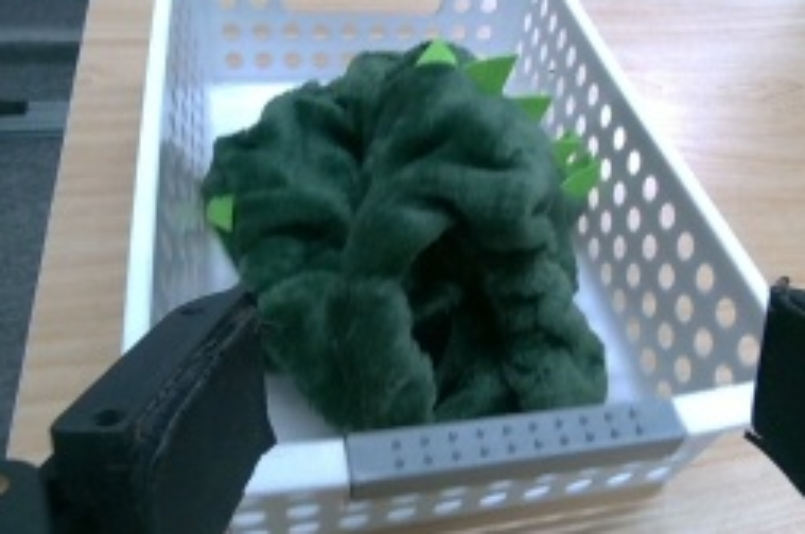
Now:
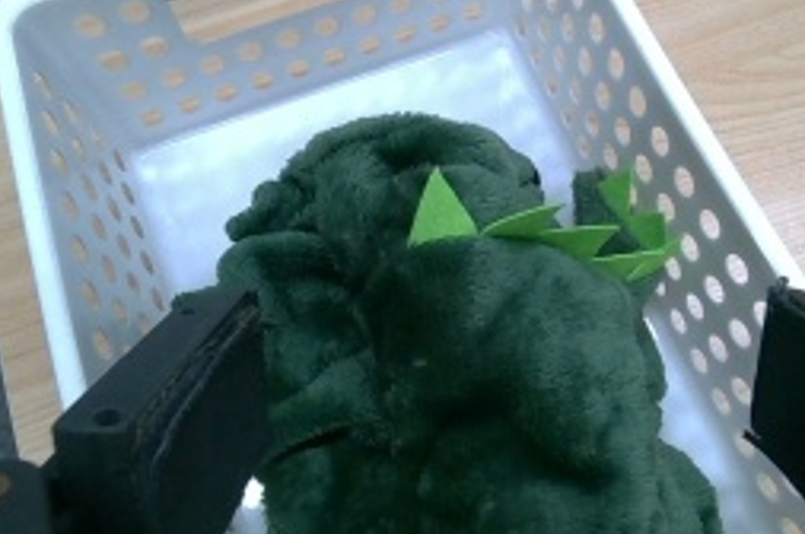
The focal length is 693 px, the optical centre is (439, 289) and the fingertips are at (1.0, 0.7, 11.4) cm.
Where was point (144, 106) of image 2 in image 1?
[232, 48]
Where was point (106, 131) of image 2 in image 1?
[201, 57]
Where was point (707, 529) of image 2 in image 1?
[592, 362]
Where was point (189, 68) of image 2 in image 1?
[274, 27]
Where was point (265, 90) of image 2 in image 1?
[319, 69]
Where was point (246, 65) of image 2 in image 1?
[313, 41]
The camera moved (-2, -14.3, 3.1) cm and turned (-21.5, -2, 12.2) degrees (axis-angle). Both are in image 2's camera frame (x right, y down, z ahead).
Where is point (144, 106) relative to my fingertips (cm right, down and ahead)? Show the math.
Same point in image 1: (232, 48)
Lens distortion: small
Without the rotation = (232, 48) rotated by (21.5, 2, -12.2) degrees = (128, -234)
Disparity in y = -234 - 106 = -340 px
Pixels from centre = -234 - 289 = -523 px
Depth = (focal length × move down - pixels from centre × move ahead) / disparity = (693 × (-14.3) - (-523) × 3.1) / (-340) = (-9909.9 - (-1621.3)) / (-340) = -8288.6 / (-340) = 24.4 cm
Right of the camera = (x - centre x) × depth / focal length = (144 - 439) × 24.4 / 693 = -10.4 cm
Down from the camera = (y - centre y) × depth / focal length = (106 - 289) × 24.4 / 693 = -6.4 cm
From the fingertips = (right, down, depth) - fingertips = (-10.4, -6.4, 24.4) - (1.0, 0.7, 11.4) = (-11.4, -7.1, 13.0) cm
Between the fingers? no
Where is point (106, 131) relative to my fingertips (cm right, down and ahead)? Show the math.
Same point in image 1: (201, 57)
Lens distortion: small
Without the rotation = (201, 57) rotated by (21.5, 2, -12.2) degrees = (97, -211)
Disparity in y = -211 - 131 = -342 px
Pixels from centre = -211 - 289 = -500 px
Depth = (focal length × move down - pixels from centre × move ahead) / disparity = (693 × (-14.3) - (-500) × 3.1) / (-342) = (-9909.9 - (-1550)) / (-342) = -8359.9 / (-342) = 24.4 cm
Right of the camera = (x - centre x) × depth / focal length = (106 - 439) × 24.4 / 693 = -11.7 cm
Down from the camera = (y - centre y) × depth / focal length = (131 - 289) × 24.4 / 693 = -5.6 cm
From the fingertips = (right, down, depth) - fingertips = (-11.7, -5.6, 24.4) - (1.0, 0.7, 11.4) = (-12.7, -6.3, 13.0) cm
Between the fingers? no
